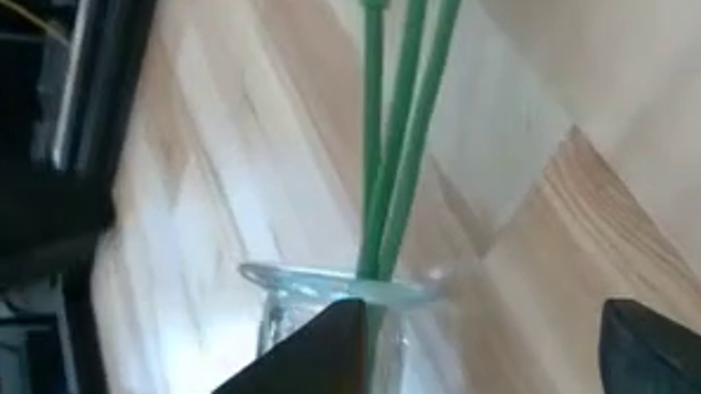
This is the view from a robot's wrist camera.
[INFO] the spot at pixel (79, 310) depth value: 567 millimeters
[INFO] the spot at pixel (607, 29) depth: 150 millimeters
[INFO] closer: the spot at pixel (38, 168) or the spot at pixel (213, 128): the spot at pixel (38, 168)
[INFO] the spot at pixel (289, 161) distance from lens: 282 millimeters
[INFO] the spot at pixel (579, 270) z-depth: 155 millimeters
[INFO] the spot at pixel (664, 27) camera range: 138 millimeters
[INFO] 3D distance between the spot at pixel (579, 270) and the spot at pixel (79, 310): 482 millimeters
